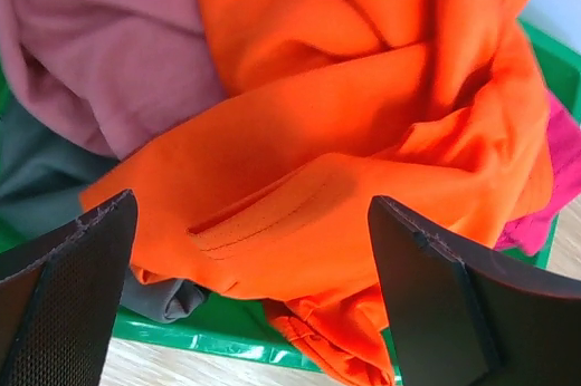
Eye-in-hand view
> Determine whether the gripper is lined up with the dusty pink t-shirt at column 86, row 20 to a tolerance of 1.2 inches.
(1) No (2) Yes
1
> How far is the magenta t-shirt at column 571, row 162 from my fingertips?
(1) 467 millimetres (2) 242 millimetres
2
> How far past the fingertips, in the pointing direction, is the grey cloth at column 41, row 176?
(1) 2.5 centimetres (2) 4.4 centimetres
2
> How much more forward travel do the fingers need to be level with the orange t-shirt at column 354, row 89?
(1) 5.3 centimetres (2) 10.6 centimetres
1
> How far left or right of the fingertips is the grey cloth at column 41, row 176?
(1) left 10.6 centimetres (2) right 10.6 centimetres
1
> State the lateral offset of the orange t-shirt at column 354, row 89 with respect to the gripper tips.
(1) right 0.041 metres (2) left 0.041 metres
1
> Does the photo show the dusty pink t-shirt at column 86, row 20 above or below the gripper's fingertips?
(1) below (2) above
2
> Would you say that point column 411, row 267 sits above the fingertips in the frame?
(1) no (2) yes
1
